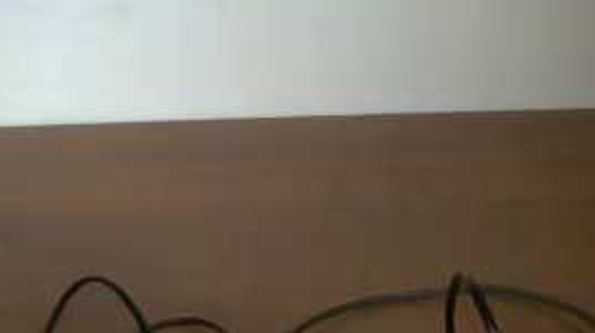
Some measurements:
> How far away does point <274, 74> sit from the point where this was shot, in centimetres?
62
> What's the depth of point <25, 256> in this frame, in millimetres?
432
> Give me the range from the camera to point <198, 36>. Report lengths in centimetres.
59
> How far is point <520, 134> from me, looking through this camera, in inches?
24
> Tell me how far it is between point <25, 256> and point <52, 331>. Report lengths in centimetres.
8
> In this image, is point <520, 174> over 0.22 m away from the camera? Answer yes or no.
yes
